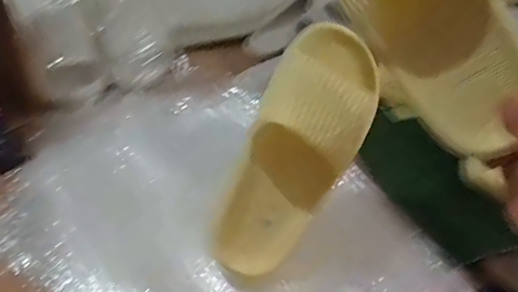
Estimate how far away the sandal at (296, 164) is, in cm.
42.2
